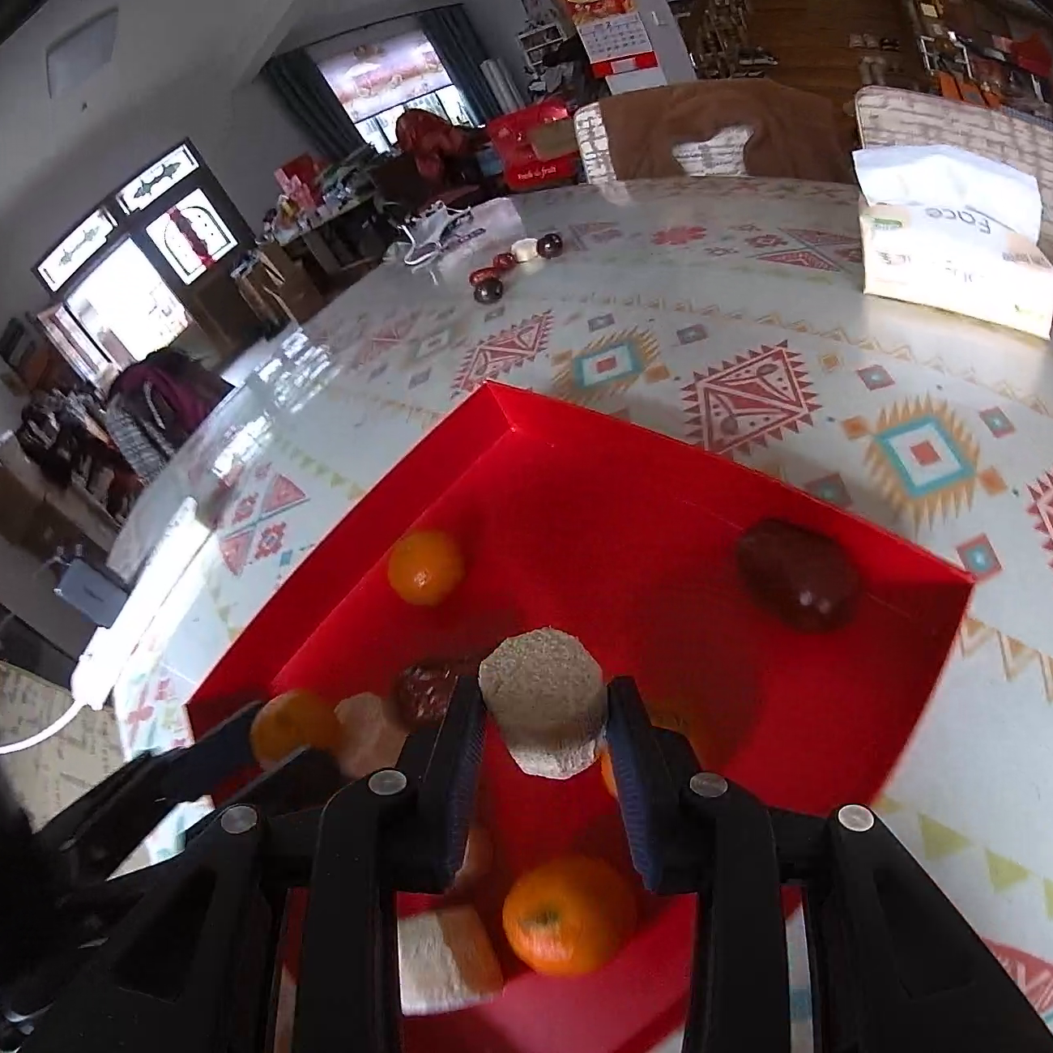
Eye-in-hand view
**Question:** Would the foam-netted fruit @ x=544, y=701 be narrow enough to fit between fingers spread 5.9 cm apart?
**Answer:** yes

**Question:** Measured against the foam-netted fruit @ x=544, y=701, does the tray @ x=791, y=503 sit left or right in the frame?
**Answer:** right

